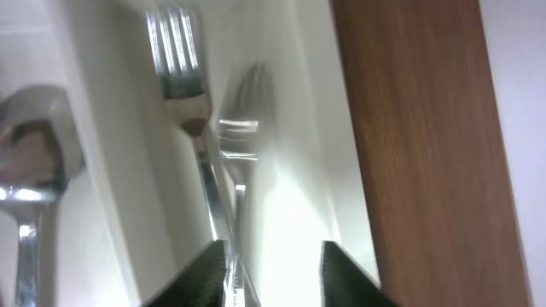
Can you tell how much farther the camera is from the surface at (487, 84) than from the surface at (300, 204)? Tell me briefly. It's 68 mm deeper.
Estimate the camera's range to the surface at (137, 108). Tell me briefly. Its depth is about 156 mm.
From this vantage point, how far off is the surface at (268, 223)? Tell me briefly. It's about 179 mm away.
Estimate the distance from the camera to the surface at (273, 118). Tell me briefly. It's roughly 177 mm from the lens.
